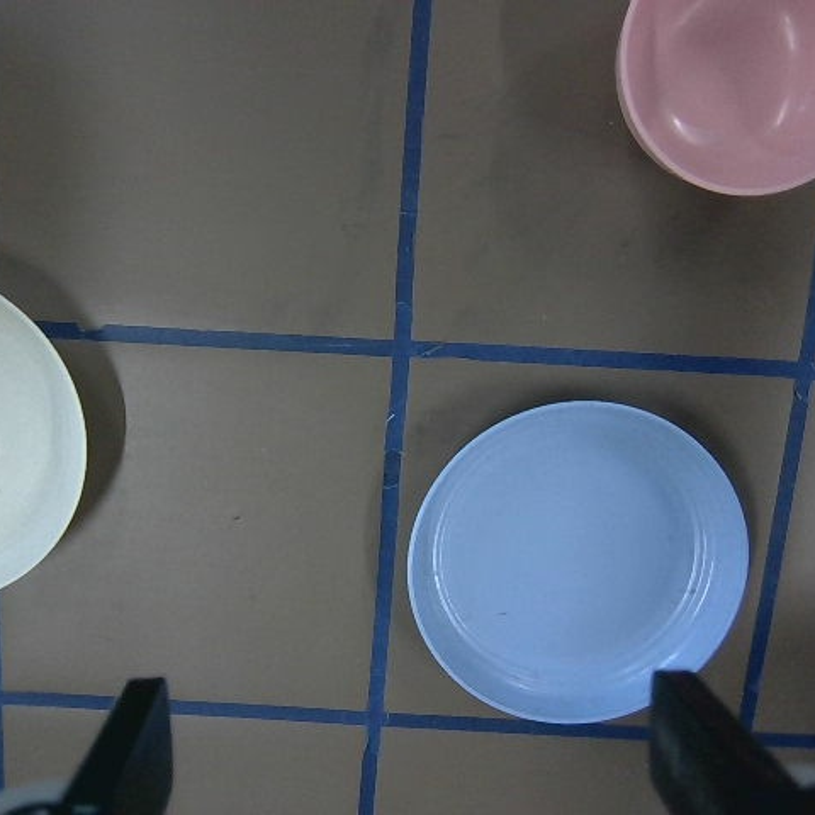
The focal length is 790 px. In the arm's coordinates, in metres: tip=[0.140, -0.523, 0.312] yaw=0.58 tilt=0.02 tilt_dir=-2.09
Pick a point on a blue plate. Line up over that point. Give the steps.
Blue plate: at (578, 556)
Going straight down, the gripper lands at: (375, 440)
Gap right in the picture ≈ 0.124 m
Gap up in the picture ≈ -0.075 m
Picture right, in the arm's axes = (cos(yaw), sin(yaw)) = (cos(0.58), sin(0.58)) = (0.836, 0.548)
Picture up, in the arm's axes = (-sin(yaw), cos(yaw)) = (-0.548, 0.836)
Move = gap right × picture right + gap up × picture up = 0.124 × (0.836, 0.548) + (-0.075) × (-0.548, 0.836) = (0.145, 0.005) m
Goal = tip + move = (0.140, -0.523) + (0.145, 0.005) = (0.285, -0.518) m
Distance to move = √(0.145² + 0.005²) = 0.145 m
Lined up already (within 0.02 m)? 0.145 ≥ 0.02, so no
